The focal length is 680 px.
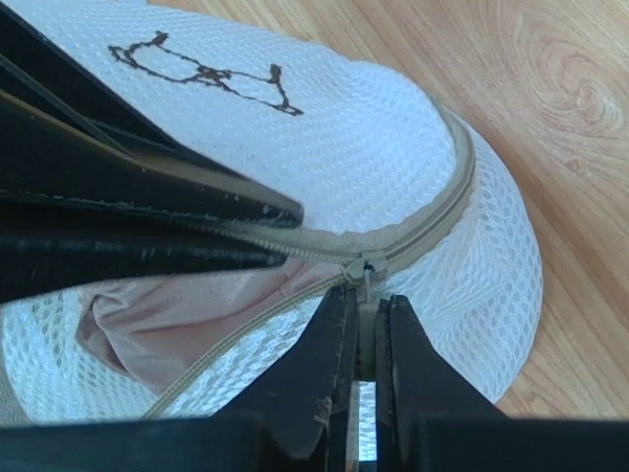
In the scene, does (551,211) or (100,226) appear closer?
(100,226)

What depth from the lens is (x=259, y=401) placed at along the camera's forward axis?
0.282ft

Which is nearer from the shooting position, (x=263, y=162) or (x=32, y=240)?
(x=32, y=240)

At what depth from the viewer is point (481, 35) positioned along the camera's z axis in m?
0.28

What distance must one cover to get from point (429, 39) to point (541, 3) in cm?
5.0

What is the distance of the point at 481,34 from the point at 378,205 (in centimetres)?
15.1

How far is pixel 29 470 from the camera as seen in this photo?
0.04 metres

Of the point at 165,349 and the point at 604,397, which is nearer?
the point at 165,349

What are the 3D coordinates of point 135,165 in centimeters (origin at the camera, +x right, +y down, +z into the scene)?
(-2.7, -1.1, 10.7)

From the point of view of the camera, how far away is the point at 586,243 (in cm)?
25.9

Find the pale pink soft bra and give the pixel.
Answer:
(170, 320)

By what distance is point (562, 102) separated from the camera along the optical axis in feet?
0.87

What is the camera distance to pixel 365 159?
0.18 meters

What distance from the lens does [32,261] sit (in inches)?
3.90

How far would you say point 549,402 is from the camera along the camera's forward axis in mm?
264

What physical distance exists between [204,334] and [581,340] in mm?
160

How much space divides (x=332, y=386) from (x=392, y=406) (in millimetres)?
10

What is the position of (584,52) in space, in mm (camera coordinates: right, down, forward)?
(109, -74, 261)
